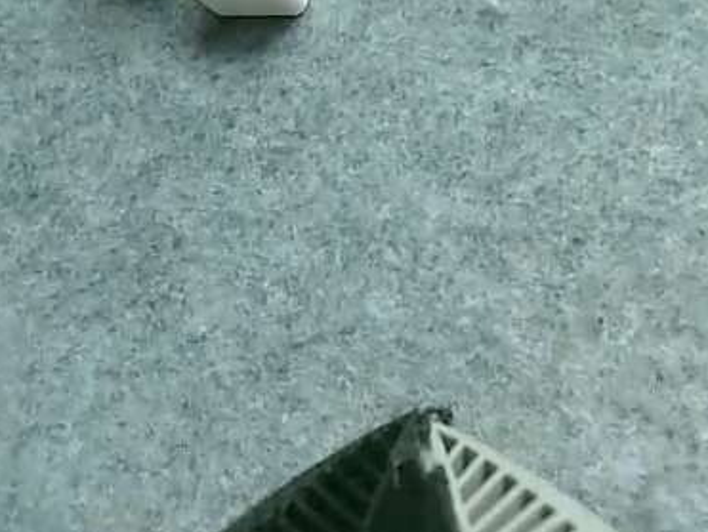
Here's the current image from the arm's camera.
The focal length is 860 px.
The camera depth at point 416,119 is 22 cm.
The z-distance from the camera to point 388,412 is 20 cm.
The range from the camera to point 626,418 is 18 cm.
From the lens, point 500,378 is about 19 cm away.
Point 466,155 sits 21 cm from the camera.
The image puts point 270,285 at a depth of 22 cm.
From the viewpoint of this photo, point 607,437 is 18 cm away.
